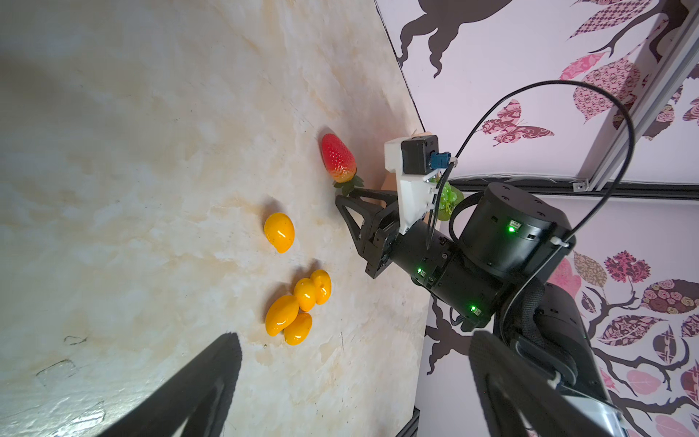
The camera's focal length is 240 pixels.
Edge to edge, how wide is the strawberry at (338, 158)?
Probably around 1.5 in.
how big is the strawberry at (338, 158) lengthwise
Best guess, 3.1 in.
Compute the depth of the strawberry at (338, 158) in camera coordinates.
Approximately 11.6 in.
